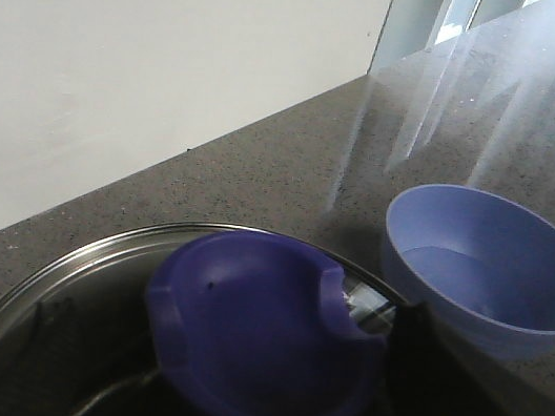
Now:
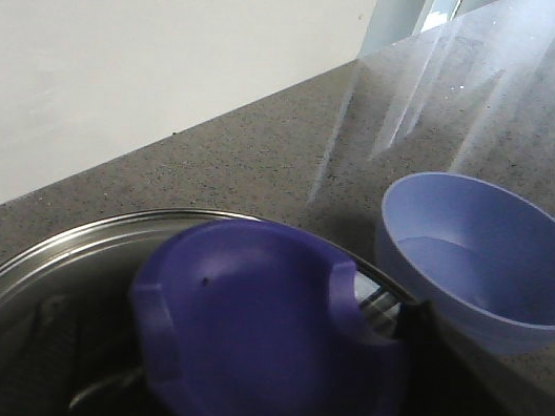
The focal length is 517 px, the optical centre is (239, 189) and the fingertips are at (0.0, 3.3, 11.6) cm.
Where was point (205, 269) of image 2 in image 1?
[210, 275]
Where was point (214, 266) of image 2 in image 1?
[219, 272]
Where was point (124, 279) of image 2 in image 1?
[139, 286]
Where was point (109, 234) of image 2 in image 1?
[128, 246]
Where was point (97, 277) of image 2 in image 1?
[113, 284]
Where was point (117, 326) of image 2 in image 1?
[131, 328]
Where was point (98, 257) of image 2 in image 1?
[118, 267]
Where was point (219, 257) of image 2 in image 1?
[222, 265]
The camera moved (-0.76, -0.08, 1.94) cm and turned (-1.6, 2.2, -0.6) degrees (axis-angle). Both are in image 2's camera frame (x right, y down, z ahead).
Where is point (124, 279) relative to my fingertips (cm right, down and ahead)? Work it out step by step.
Same point in image 1: (139, 286)
Lens distortion: small
Corrected for the turn = (139, 286) rotated by (1.6, -2.2, 0.6) degrees = (118, 271)
Parallax in y = 271 - 279 = -8 px, too small to triangulate
Depth by eye ≈ 19.1 cm
Right of the camera = (x - centre x) × depth / focal length = (124 - 239) × 19.1 / 517 = -4.2 cm
Down from the camera = (y - centre y) × depth / focal length = (279 - 189) × 19.1 / 517 = 3.3 cm
From the fingertips = (right, down, depth) - fingertips = (-4.2, 3.3, 19.1) - (0.0, 3.3, 11.6) = (-4.2, 0.0, 7.5) cm
Between the fingers? no
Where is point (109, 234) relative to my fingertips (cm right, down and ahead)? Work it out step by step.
Same point in image 1: (128, 246)
Lens distortion: small
Corrected for the turn = (128, 246) rotated by (1.6, -2.2, 0.6) degrees = (107, 231)
Parallax in y = 231 - 234 = -3 px, too small to triangulate
Depth by eye ≈ 19.2 cm
Right of the camera = (x - centre x) × depth / focal length = (109 - 239) × 19.2 / 517 = -4.8 cm
Down from the camera = (y - centre y) × depth / focal length = (234 - 189) × 19.2 / 517 = 1.7 cm
From the fingertips = (right, down, depth) - fingertips = (-4.8, 1.7, 19.2) - (0.0, 3.3, 11.6) = (-4.8, -1.6, 7.6) cm
Between the fingers? no
